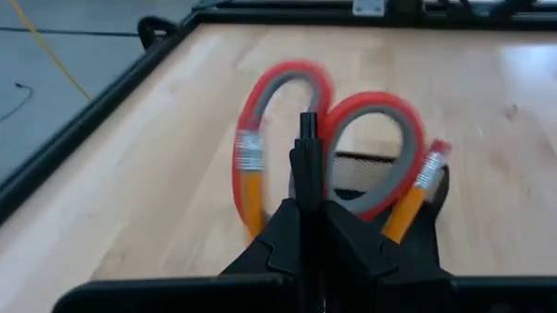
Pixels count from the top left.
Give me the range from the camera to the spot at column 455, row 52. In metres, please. 0.433
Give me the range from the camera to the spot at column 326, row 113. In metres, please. 0.115
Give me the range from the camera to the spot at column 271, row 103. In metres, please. 0.377
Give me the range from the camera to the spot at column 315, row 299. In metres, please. 0.096
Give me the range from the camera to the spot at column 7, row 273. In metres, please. 0.241
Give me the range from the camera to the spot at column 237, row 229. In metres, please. 0.254
